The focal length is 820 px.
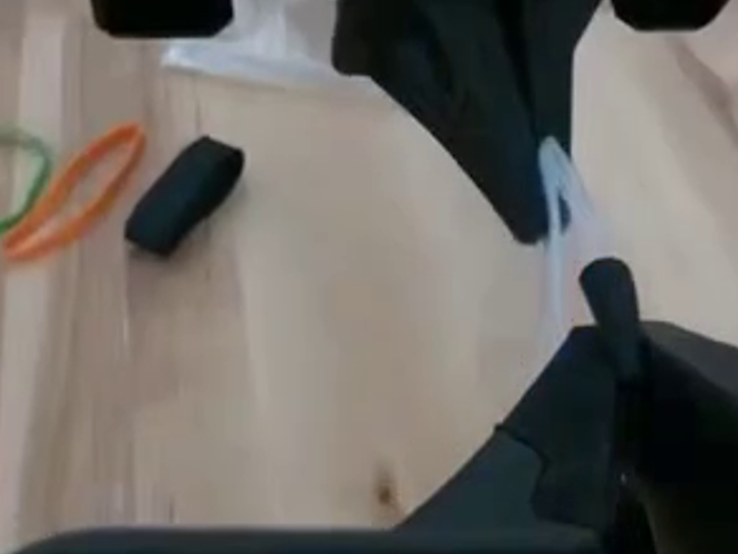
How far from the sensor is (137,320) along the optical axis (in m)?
0.352

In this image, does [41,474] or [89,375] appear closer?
[41,474]

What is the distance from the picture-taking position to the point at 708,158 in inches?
16.09

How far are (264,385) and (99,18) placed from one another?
0.164 meters

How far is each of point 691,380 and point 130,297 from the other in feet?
1.004

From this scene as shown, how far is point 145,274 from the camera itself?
1.195 ft

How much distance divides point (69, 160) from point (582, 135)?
245mm

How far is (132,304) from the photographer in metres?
0.356

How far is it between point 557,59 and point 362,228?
0.653 feet

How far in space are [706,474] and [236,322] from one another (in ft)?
0.977

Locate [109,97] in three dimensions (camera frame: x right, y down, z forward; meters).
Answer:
(-0.122, -0.088, 0.422)

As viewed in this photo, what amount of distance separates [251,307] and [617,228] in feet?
0.562

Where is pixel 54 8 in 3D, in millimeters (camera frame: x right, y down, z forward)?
(-161, -142, 458)

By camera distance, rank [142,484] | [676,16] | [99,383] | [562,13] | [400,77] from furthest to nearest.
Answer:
[99,383] > [142,484] > [676,16] > [400,77] > [562,13]

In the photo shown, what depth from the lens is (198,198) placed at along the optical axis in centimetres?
36.7

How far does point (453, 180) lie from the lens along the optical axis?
1.297 ft

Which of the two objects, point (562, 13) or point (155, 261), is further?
point (155, 261)

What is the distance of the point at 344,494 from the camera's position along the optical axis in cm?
31.0

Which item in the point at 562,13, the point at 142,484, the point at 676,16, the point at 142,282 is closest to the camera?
the point at 562,13

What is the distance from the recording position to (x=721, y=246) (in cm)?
37.5

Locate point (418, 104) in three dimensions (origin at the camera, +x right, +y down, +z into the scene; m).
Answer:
(0.013, -0.044, 0.211)

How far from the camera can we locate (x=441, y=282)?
1.189ft

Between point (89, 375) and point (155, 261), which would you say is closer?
point (89, 375)
